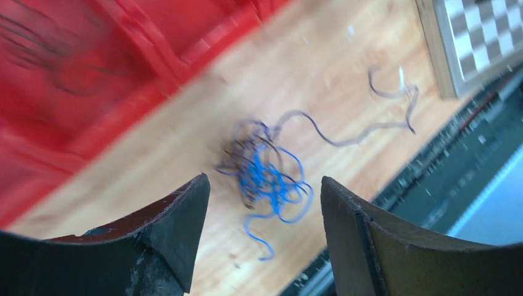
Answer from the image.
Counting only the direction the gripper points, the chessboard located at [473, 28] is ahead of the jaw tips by 30.8 cm.
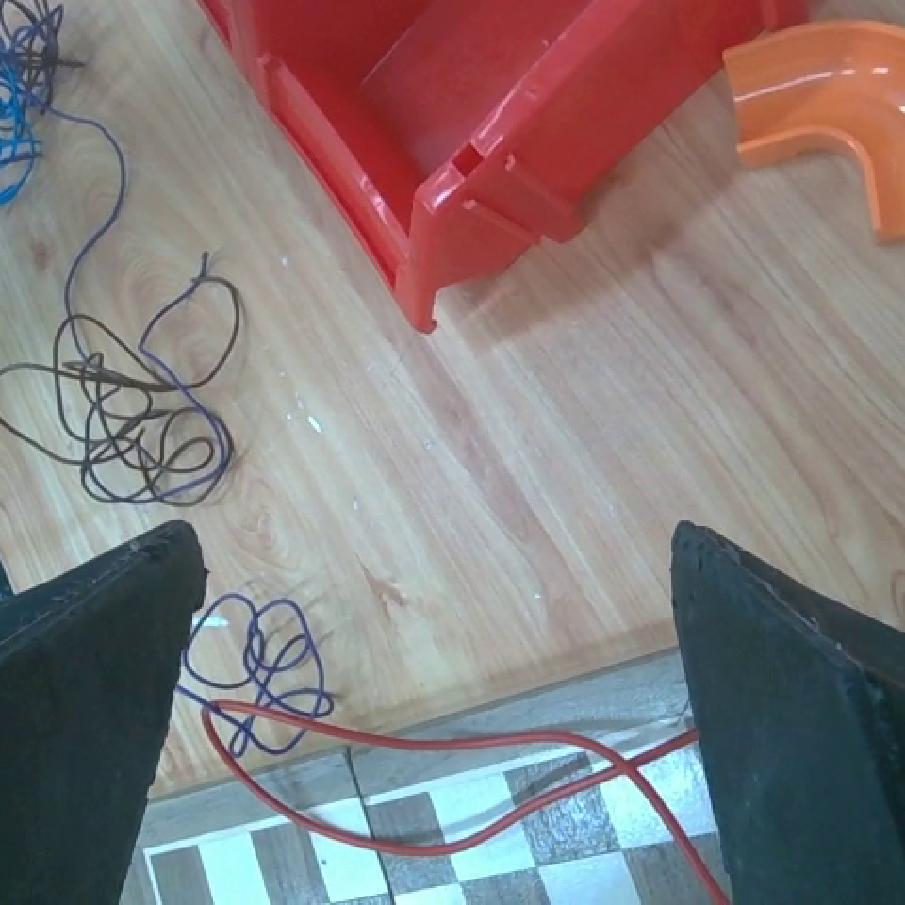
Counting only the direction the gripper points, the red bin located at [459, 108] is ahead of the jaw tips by 20.5 cm.
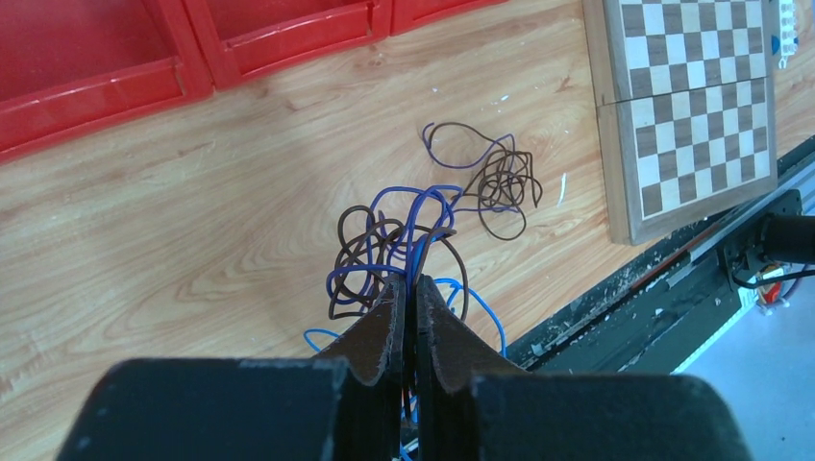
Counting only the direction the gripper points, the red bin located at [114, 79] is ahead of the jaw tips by 10.8 cm.
